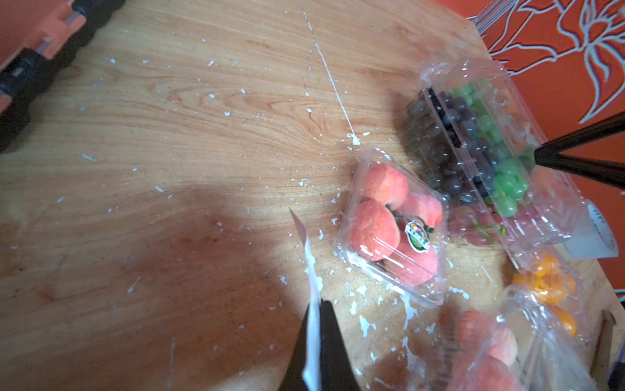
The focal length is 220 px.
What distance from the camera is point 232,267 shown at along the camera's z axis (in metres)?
0.14

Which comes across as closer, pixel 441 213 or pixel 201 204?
pixel 201 204

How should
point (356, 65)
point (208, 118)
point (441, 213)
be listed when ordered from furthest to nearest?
point (356, 65)
point (441, 213)
point (208, 118)

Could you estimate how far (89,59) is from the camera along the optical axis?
5.67 inches

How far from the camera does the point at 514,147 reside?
235 millimetres

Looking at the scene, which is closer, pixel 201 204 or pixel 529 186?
pixel 201 204

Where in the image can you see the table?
(169, 118)

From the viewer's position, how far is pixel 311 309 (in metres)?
0.09

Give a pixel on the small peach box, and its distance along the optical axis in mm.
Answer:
(392,227), 166 mm

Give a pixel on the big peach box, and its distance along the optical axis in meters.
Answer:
(487, 352), 0.158 meters

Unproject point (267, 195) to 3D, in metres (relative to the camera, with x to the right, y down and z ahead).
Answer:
(-0.038, 0.004, 0.171)

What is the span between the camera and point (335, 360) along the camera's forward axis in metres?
0.06

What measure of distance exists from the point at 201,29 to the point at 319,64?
12.0cm

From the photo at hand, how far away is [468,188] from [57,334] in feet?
1.02

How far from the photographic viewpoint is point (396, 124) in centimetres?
28.1

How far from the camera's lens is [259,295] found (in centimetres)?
14.6

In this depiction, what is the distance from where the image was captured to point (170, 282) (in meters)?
0.13

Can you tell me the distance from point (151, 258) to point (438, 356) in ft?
0.78

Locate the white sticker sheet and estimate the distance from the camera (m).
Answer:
(309, 267), 0.167 m

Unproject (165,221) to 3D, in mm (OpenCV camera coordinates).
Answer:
(-93, 19, 135)

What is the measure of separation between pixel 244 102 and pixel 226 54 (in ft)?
0.16
